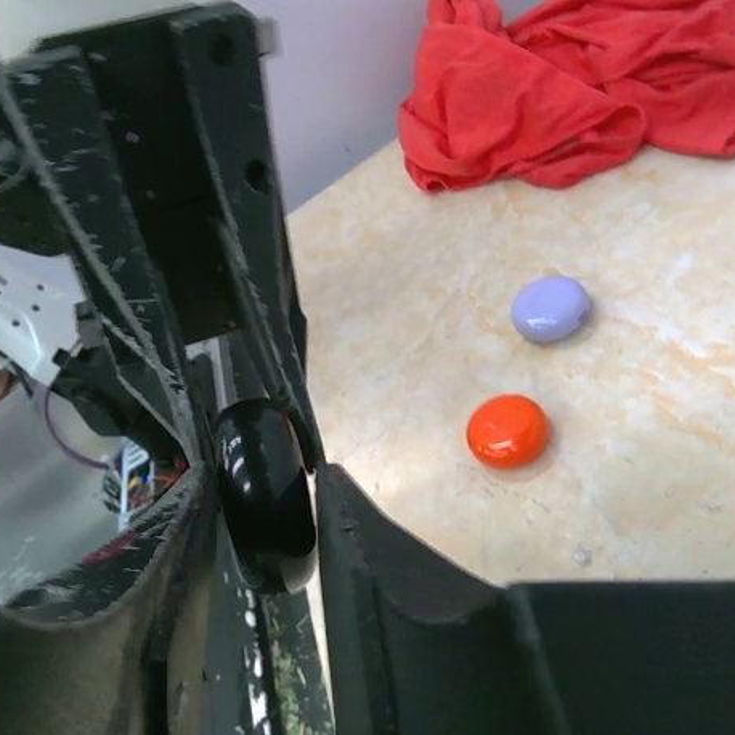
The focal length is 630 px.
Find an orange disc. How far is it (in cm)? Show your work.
Pixel: (506, 432)
Edges: (467, 431), (549, 431)
Size in pixels = 549 − 467 = 82 px
Real size ≈ 4.7 cm
Distance = focal length × real size / size in pixels = 630 × 4.7 / 82 = 36.1 cm
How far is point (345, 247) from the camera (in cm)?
62.4
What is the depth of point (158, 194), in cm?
18.8
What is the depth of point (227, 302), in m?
0.216
